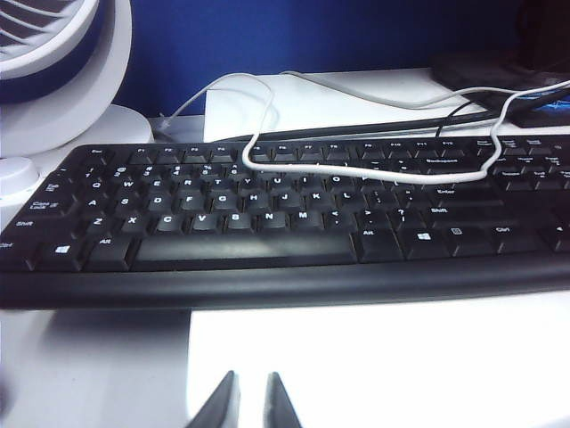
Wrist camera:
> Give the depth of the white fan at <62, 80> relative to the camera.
I'd say 37.1 cm.
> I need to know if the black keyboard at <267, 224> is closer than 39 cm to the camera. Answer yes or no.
Yes
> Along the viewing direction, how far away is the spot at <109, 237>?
It's 21.8 cm away.
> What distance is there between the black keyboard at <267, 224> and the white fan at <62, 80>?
Around 27.5 cm.
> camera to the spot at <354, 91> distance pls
Roughly 43.7 cm from the viewpoint.
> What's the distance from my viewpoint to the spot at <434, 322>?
I'd say 19.2 cm.
